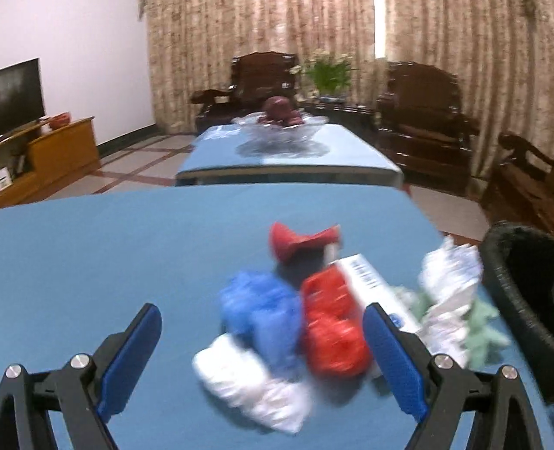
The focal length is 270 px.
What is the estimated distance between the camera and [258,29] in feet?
7.924

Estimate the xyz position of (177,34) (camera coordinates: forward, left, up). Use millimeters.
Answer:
(2759, 1282, 2585)

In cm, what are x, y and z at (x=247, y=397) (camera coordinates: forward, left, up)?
(15.4, 1.9, -11.6)

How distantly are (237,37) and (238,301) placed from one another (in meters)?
3.290

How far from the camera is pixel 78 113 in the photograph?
229.5cm

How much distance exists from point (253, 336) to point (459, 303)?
0.553 ft

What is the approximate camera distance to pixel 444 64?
192.3 cm

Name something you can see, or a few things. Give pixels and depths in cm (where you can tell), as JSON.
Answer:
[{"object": "white crumpled bag", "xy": [257, 386], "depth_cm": 16.0}, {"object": "glass bowl", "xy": [279, 124]}, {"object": "red bag", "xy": [331, 334], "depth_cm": 18.3}, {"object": "white box", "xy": [375, 290], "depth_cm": 21.3}, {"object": "blue bag", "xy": [261, 321], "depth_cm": 18.2}, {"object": "blue table", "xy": [65, 264], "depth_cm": 31.7}]

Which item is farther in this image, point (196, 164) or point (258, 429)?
point (196, 164)

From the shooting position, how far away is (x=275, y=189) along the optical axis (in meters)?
0.517

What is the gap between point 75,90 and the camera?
7.077 feet

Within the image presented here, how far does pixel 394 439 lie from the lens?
0.471 ft

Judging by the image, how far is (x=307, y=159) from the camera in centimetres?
67.9

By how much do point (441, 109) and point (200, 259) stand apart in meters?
2.591

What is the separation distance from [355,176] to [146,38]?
4037 millimetres

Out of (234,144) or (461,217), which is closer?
(234,144)

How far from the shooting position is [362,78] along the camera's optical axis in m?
2.339

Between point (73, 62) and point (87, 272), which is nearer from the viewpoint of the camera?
point (87, 272)
